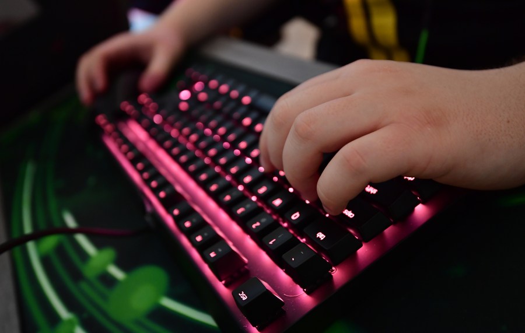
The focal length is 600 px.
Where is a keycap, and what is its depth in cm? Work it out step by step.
Pixel: (332, 239)
Edge pixels: (307, 225), (354, 252)
Apparent size = √((354 − 307)² + (252 − 225)²) = 54 px
Actual size ≈ 2.3 cm
Distance = focal length × actual size ÷ apparent size = 600 × 2.3 ÷ 54 = 25.6 cm
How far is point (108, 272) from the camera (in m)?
0.321
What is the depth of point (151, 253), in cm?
32.6
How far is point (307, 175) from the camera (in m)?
0.267
